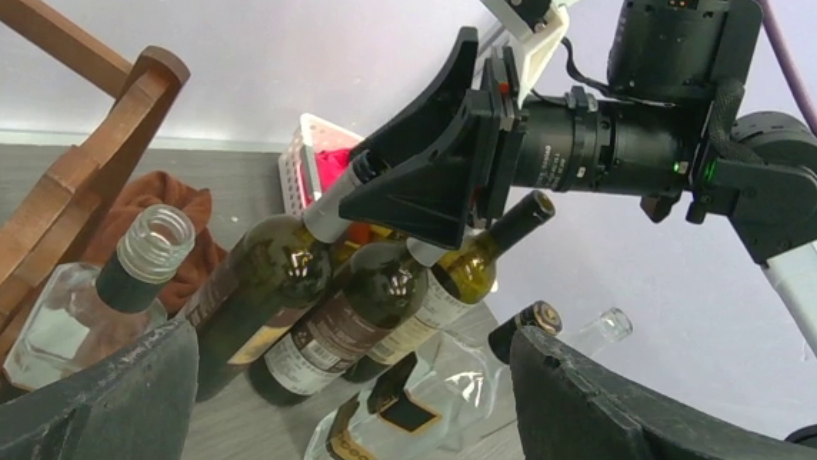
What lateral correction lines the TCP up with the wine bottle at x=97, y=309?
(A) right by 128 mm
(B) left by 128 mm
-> B
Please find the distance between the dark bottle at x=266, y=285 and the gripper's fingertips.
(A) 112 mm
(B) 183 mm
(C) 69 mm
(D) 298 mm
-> D
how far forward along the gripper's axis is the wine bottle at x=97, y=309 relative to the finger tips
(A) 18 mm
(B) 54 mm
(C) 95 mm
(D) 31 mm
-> C
